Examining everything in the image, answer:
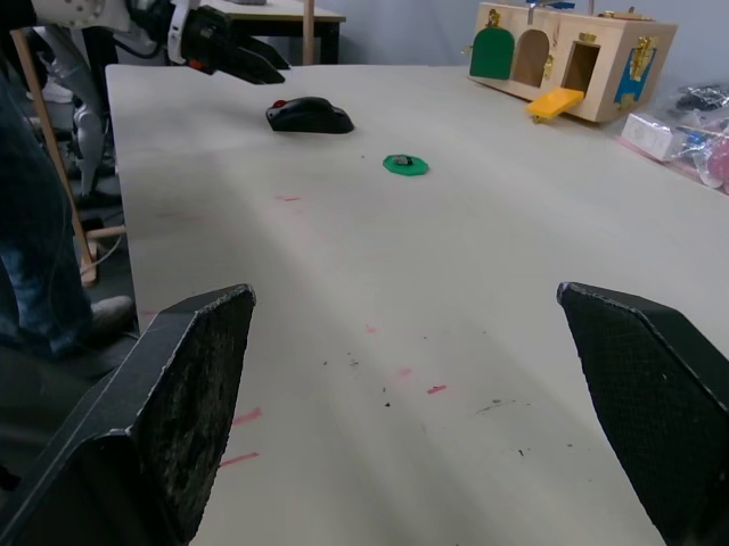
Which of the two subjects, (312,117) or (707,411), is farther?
(312,117)

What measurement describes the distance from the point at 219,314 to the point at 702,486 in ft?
0.26

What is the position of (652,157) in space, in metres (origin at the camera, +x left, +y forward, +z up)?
(-0.391, 0.595, 0.152)

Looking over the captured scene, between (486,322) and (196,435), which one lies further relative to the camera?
(486,322)

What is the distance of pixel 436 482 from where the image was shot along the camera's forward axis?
0.19 meters

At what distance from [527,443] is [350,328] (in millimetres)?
113

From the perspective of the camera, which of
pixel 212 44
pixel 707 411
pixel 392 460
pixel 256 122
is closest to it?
pixel 707 411

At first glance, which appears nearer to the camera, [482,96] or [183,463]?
[183,463]

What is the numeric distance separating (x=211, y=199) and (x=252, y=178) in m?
0.05

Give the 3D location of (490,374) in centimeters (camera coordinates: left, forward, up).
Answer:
(-7.0, 24.6, -5.8)

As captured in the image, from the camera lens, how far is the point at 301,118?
0.52 m

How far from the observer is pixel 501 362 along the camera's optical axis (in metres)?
0.26

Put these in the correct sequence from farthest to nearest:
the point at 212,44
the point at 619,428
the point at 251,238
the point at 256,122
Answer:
1. the point at 256,122
2. the point at 212,44
3. the point at 251,238
4. the point at 619,428

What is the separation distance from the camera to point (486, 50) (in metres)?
0.78

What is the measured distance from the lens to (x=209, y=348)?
7.6cm

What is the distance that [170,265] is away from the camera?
0.30m

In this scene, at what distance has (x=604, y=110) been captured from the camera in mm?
640

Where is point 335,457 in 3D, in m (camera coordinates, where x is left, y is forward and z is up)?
(0.012, 0.197, -0.084)

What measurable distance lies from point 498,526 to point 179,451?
0.16 m

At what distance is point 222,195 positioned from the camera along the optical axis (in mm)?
389

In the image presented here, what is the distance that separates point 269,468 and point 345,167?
0.33m

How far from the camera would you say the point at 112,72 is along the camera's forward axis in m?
0.70

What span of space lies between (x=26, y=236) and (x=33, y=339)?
0.29 metres
